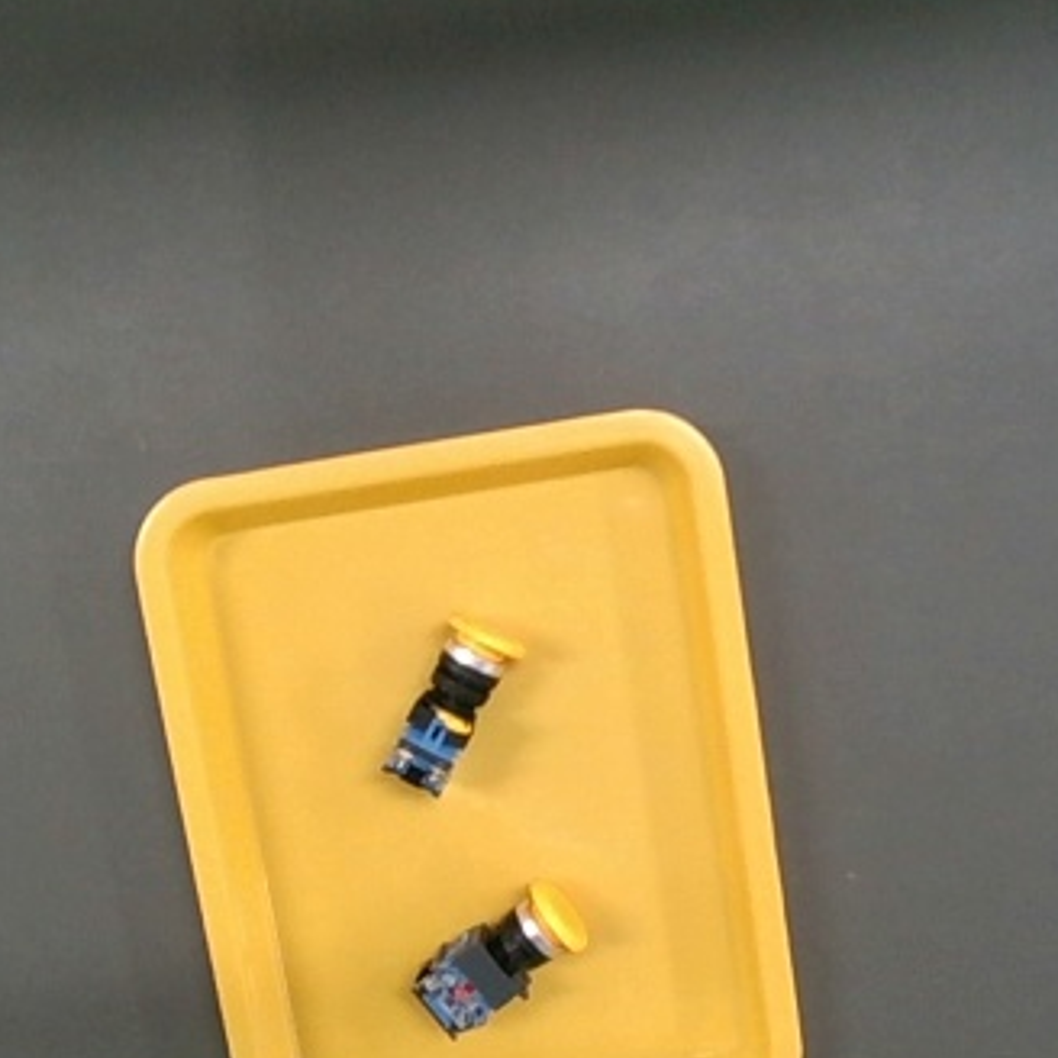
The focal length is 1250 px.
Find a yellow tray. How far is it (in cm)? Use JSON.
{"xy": [301, 585], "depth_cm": 58.5}
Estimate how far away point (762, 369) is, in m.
0.569
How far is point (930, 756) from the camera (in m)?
0.587
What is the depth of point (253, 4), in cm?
55.7
